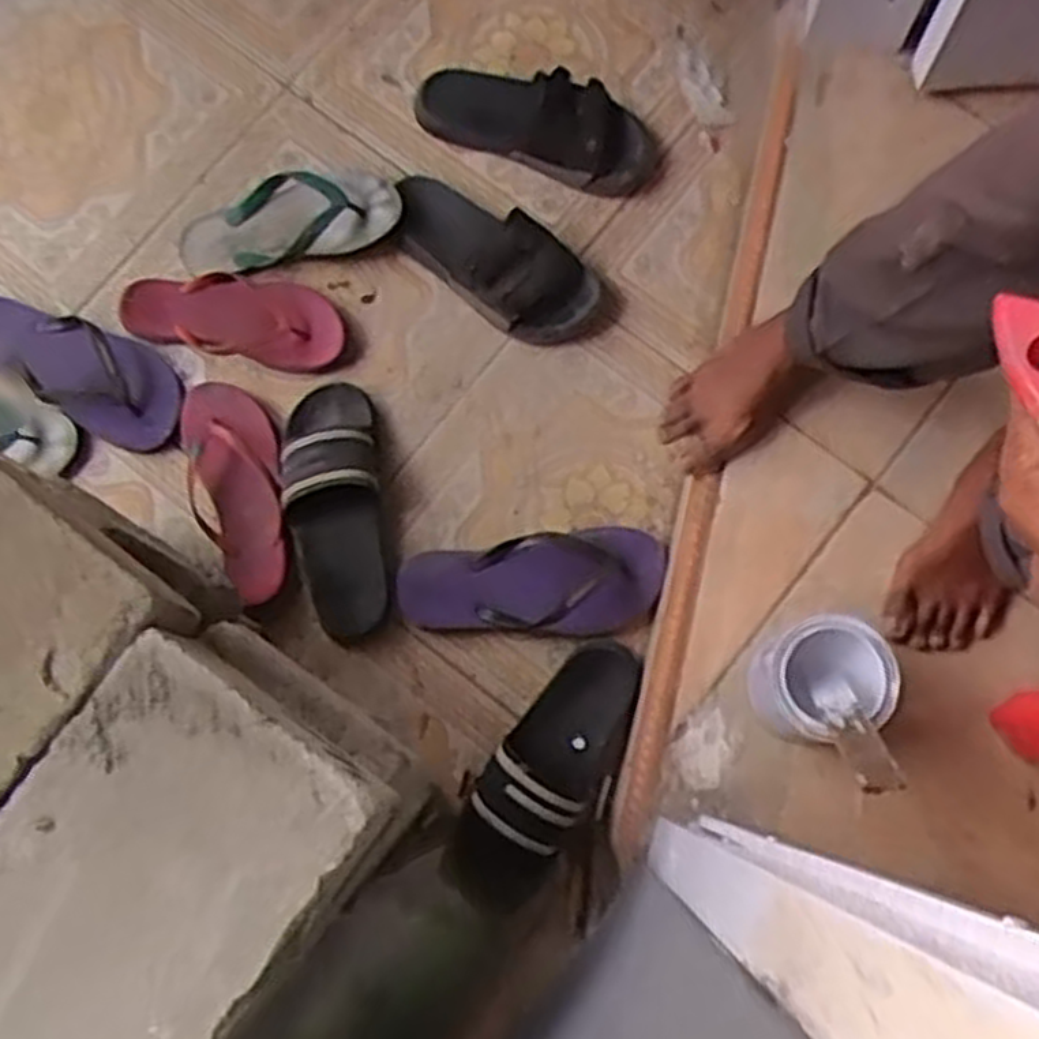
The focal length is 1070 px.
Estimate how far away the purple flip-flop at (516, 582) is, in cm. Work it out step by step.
Endpoints: (396, 600), (664, 577)
Actual size ≈ 27.3 cm
Apparent size = √((664 − 396)² + (600 − 577)²) = 269 px
Depth = focal length × actual size / apparent size = 1070 × 27.3 / 269 = 108.6 cm
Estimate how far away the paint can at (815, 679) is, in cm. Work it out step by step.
Endpoints: (747, 679), (902, 679)
Actual size ≈ 13.9 cm
Apparent size = 902 − 747 = 155 px
Depth = focal length × actual size / apparent size = 1070 × 13.9 / 155 = 96.0 cm
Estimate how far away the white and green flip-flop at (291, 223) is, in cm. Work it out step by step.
Endpoints: (179, 240), (401, 197)
Actual size ≈ 25.2 cm
Apparent size = √((401 − 179)² + (240 − 197)²) = 226 px
Depth = focal length × actual size / apparent size = 1070 × 25.2 / 226 = 119.3 cm
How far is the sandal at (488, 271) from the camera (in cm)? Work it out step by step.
Endpoints: (402, 179), (586, 332)
Actual size ≈ 26.0 cm
Apparent size = √((586 − 402)² + (332 − 179)²) = 239 px
Depth = focal length × actual size / apparent size = 1070 × 26.0 / 239 = 116.4 cm
